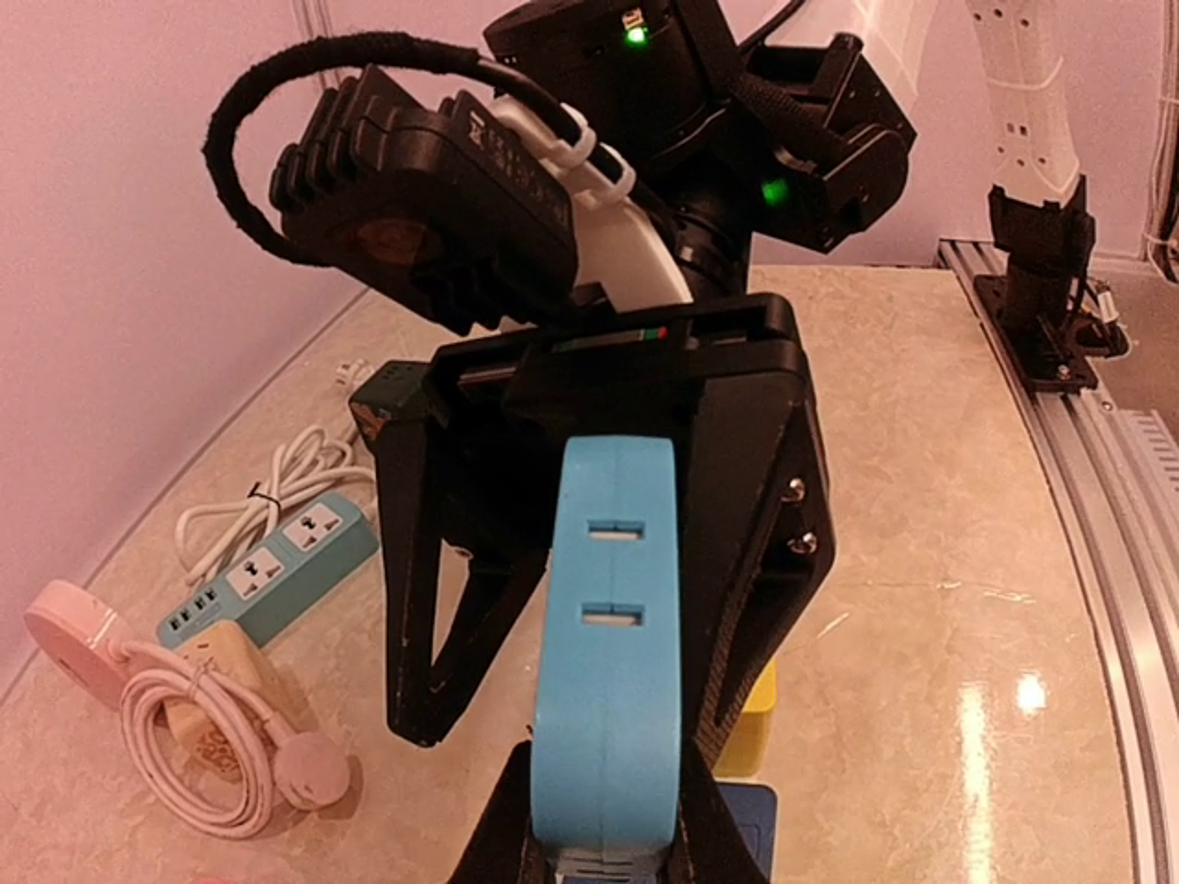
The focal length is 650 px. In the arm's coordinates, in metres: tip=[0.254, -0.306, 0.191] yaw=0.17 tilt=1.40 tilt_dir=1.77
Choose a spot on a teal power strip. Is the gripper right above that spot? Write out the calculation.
Teal power strip: at (308, 553)
Going straight down, the gripper lands at: (599, 765)
Error right in the image ≈ -0.206 m
Error up in the image ≈ 0.218 m
Image right, in the arm's axes = (cos(yaw), sin(yaw)) = (cos(0.17), sin(0.17)) = (0.986, 0.169)
Image up, in the arm's axes = (-sin(yaw), cos(yaw)) = (-0.169, 0.986)
Move = error right × image right + error up × image up = -0.206 × (0.986, 0.169) + 0.218 × (-0.169, 0.986) = (-0.240, 0.180) m
Goal = tip + move = (0.254, -0.306) + (-0.240, 0.180) = (0.014, -0.126) m
Length of the move = √((-0.240)² + 0.180²) = 0.300 m
Lined up (within 0.02 m)? 0.300 ≥ 0.02, so no
